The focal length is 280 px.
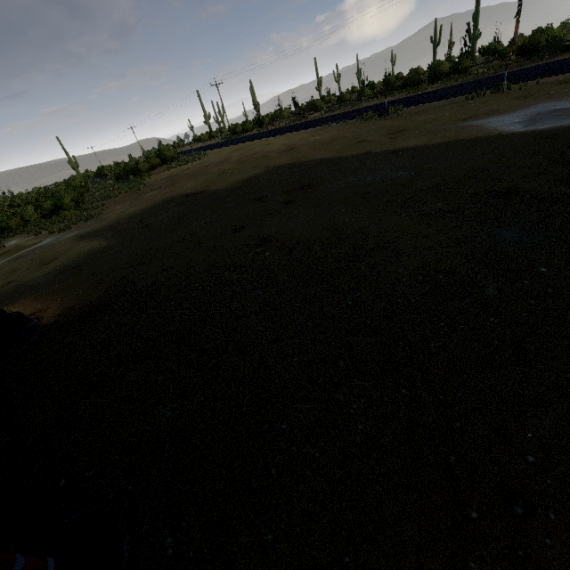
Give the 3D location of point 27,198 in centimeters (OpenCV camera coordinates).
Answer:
(-4145, -1396, 4581)

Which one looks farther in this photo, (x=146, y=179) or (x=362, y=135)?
(x=146, y=179)

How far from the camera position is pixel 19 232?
68.4 ft

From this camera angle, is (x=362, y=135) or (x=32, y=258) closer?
(x=32, y=258)

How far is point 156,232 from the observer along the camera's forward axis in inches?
398

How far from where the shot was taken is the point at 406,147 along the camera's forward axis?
34.6ft

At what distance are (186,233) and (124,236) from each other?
145 inches

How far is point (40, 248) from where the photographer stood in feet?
45.0

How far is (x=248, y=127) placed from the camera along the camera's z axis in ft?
149

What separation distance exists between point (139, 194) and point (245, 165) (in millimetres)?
8592

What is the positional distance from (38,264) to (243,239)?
30.5 ft

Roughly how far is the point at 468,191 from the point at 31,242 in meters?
21.2

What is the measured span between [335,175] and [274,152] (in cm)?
1042

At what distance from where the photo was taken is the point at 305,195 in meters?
9.02

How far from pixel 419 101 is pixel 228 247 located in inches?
796

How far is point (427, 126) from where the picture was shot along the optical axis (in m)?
12.7

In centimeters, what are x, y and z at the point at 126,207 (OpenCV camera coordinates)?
(-965, -468, 1730)

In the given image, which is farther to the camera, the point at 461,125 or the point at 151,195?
the point at 151,195

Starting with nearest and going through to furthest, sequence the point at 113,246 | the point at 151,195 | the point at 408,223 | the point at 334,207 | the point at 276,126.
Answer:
the point at 408,223
the point at 334,207
the point at 113,246
the point at 151,195
the point at 276,126

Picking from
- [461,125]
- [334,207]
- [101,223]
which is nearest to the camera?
[334,207]

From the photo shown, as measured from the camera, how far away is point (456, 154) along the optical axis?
26.8 feet

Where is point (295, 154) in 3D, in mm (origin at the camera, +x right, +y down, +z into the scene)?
(578, -7361, 16078)

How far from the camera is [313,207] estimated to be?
774 centimetres
